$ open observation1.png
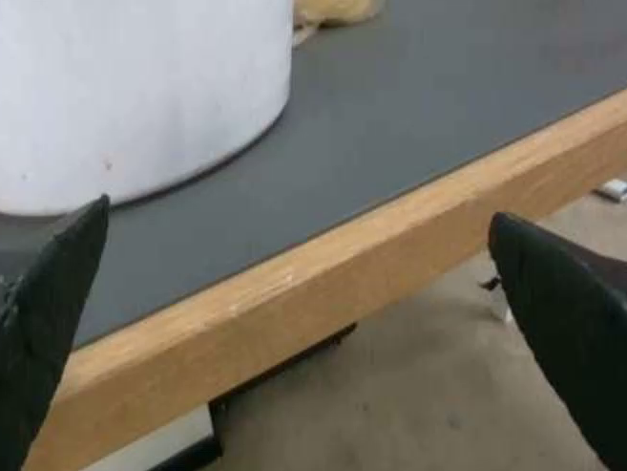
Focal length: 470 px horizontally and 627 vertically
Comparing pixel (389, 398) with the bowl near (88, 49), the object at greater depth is pixel (389, 398).
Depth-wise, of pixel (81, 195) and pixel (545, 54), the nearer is pixel (81, 195).
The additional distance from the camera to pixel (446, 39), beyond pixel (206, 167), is thirteen centimetres.
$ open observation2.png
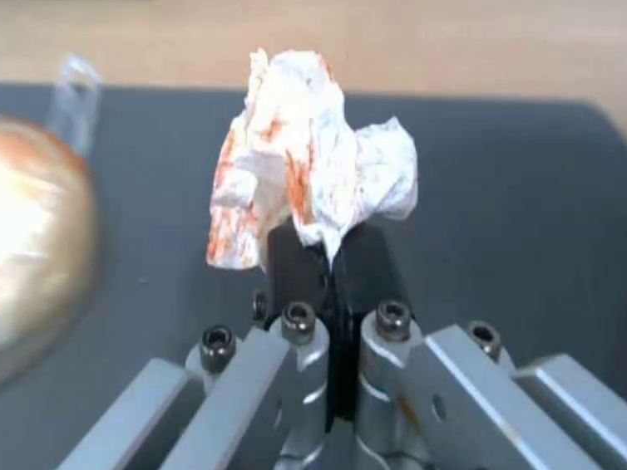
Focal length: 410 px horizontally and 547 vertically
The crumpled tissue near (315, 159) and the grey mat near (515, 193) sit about sixteen centimetres from each other.
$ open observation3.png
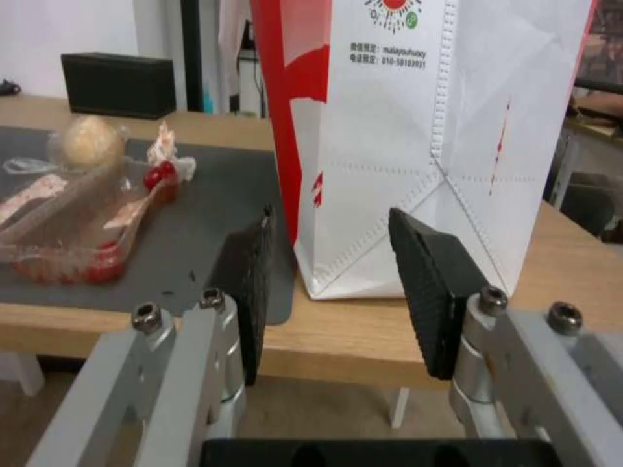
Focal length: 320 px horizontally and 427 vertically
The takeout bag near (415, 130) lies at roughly twenty-six centimetres from the camera.
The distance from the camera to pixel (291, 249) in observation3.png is thirty-six centimetres.
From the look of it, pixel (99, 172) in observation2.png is twenty-three centimetres from the camera.
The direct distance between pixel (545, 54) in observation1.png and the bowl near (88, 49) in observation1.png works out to twenty-five centimetres.
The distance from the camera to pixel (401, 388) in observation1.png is one hundred seventeen centimetres.
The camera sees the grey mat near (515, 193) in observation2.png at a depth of twenty-three centimetres.
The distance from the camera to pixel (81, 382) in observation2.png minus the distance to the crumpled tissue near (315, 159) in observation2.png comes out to three centimetres.
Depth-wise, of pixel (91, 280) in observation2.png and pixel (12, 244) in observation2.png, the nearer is pixel (12, 244) in observation2.png.
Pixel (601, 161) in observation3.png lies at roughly one hundred fifteen centimetres from the camera.
